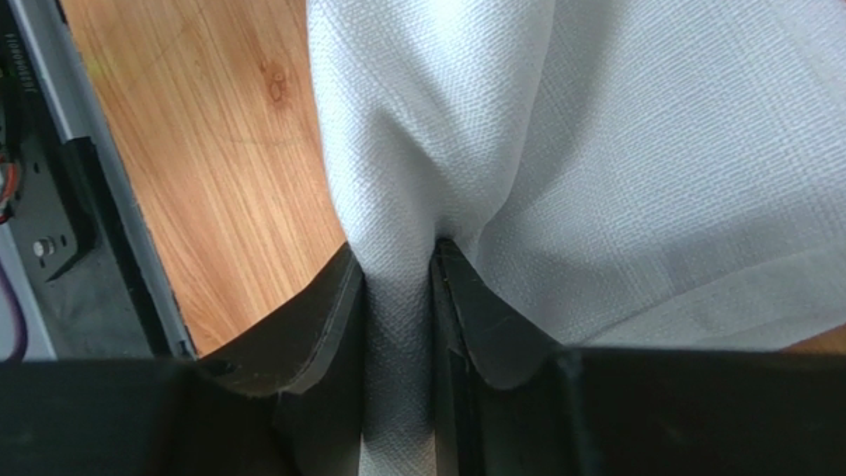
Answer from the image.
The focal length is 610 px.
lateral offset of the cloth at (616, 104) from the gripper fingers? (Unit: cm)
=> 4.3 centimetres right
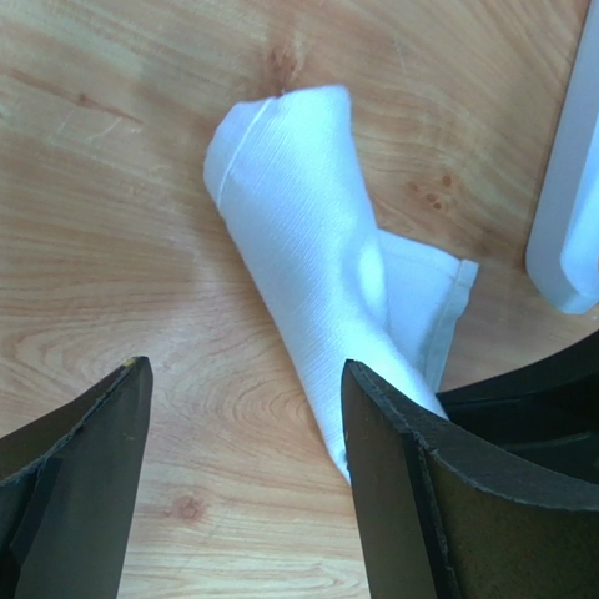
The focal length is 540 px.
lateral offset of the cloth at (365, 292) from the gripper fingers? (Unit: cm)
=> 4.1 centimetres right
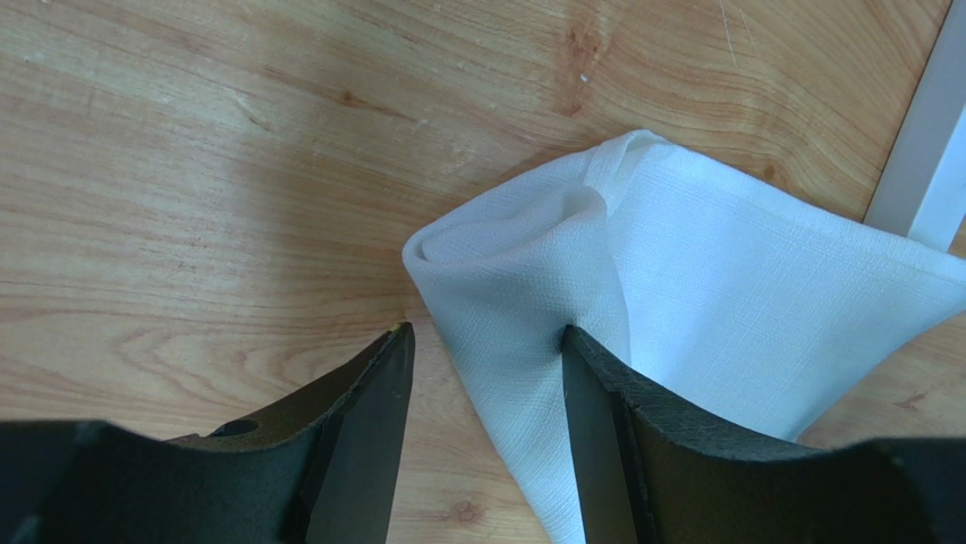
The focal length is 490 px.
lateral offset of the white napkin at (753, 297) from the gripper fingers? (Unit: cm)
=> 10.4 centimetres right
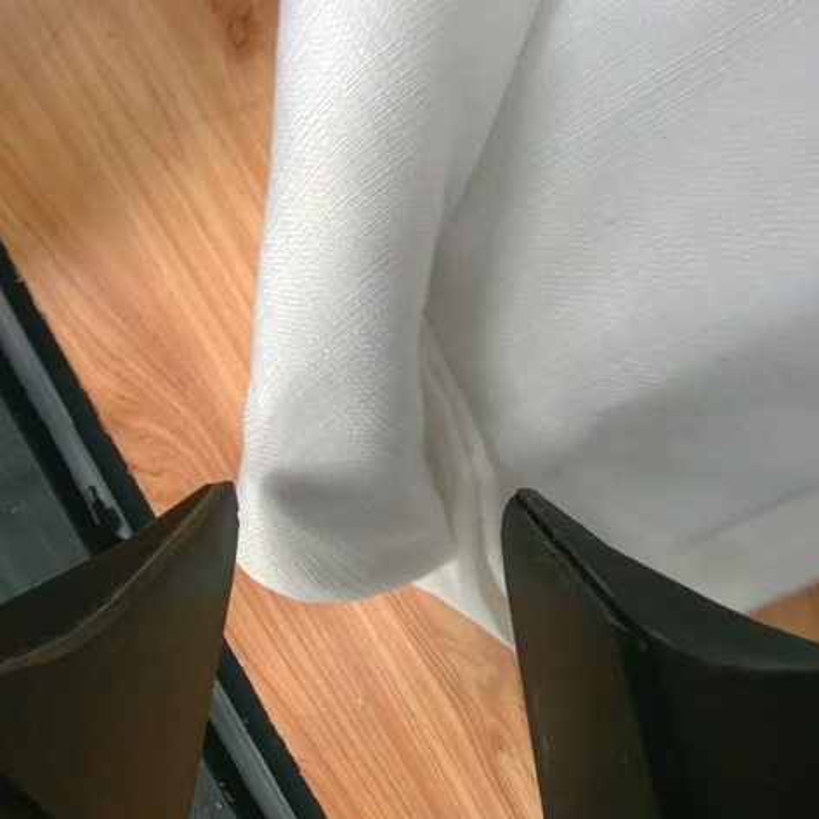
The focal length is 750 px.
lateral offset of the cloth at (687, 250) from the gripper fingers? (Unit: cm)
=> 5.9 centimetres right
